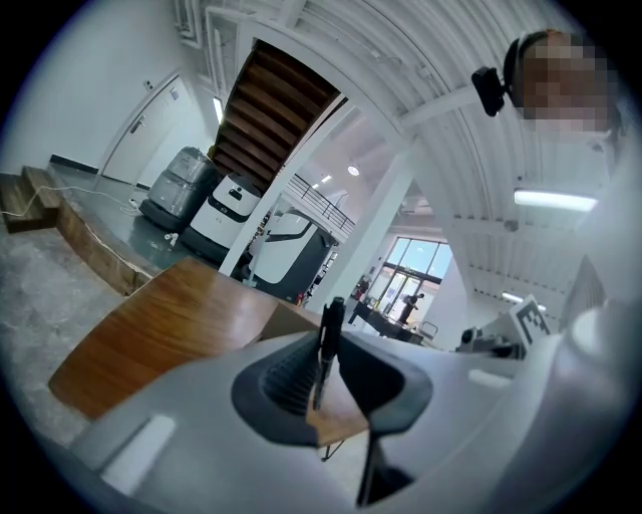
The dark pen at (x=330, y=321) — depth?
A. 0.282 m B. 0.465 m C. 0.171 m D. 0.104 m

D

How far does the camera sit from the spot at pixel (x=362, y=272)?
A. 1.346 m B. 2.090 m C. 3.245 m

A

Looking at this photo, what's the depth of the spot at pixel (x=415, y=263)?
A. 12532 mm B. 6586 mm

B

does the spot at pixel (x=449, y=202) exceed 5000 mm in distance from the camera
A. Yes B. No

B

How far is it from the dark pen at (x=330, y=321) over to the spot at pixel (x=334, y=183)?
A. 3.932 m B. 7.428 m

B

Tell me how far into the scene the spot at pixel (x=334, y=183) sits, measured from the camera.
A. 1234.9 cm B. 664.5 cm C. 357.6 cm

B

